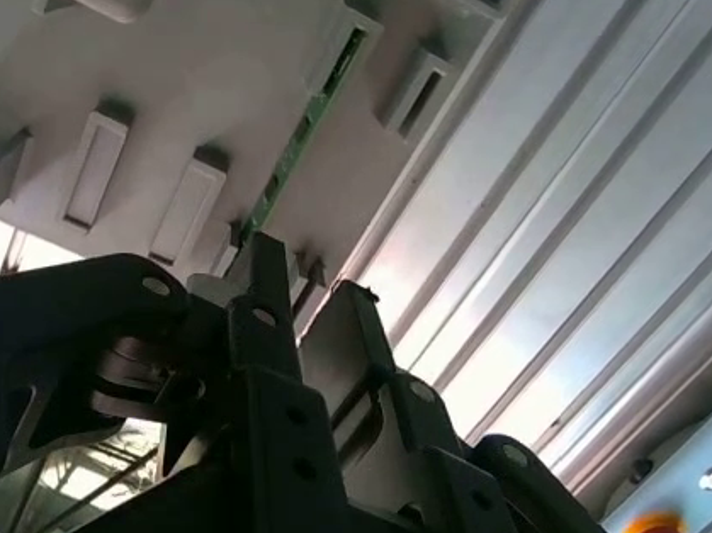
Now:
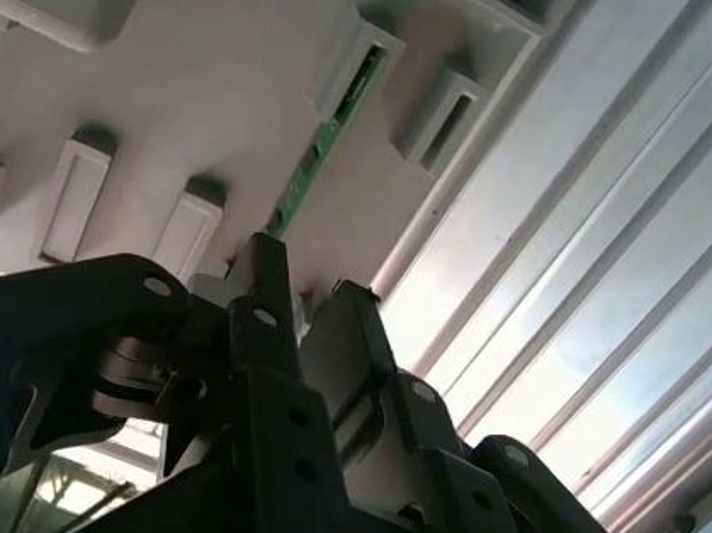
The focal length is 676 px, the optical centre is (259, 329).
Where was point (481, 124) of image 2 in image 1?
[453, 99]
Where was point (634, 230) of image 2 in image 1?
[591, 194]
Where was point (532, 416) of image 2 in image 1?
[505, 368]
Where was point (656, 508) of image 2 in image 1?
[621, 454]
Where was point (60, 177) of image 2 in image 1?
[83, 146]
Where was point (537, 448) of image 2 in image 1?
[511, 399]
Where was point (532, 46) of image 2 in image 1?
[497, 29]
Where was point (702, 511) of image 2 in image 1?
[659, 455]
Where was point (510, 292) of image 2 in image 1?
[481, 254]
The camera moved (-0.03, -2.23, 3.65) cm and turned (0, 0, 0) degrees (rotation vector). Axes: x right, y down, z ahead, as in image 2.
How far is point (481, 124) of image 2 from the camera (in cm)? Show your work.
In image 1: (453, 99)
Lens distortion: small
Corrected for the turn = (453, 99) rotated by (0, 0, 0) degrees = (453, 99)
Shift in x = 453 - 481 = -28 px
Pixels from centre = 453 - 259 = 194 px
Depth = (focal length · move right - pixels from centre · move ahead) / shift = (676 · (-0.03) - 194 · 3.65) / (-28) = (-20.28 - 708.1) / (-28) = -728.38 / (-28) = 26.0 cm
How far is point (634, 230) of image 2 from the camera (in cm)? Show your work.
In image 1: (591, 194)
Lens distortion: small
Corrected for the turn = (591, 194) rotated by (0, 0, 0) degrees = (591, 194)
Shift in x = 591 - 634 = -43 px
Pixels from centre = 591 - 259 = 332 px
Depth = (focal length · move right - pixels from centre · move ahead) / shift = (676 · (-0.03) - 332 · 3.65) / (-43) = (-20.28 - 1211.8) / (-43) = -1232.08 / (-43) = 28.7 cm
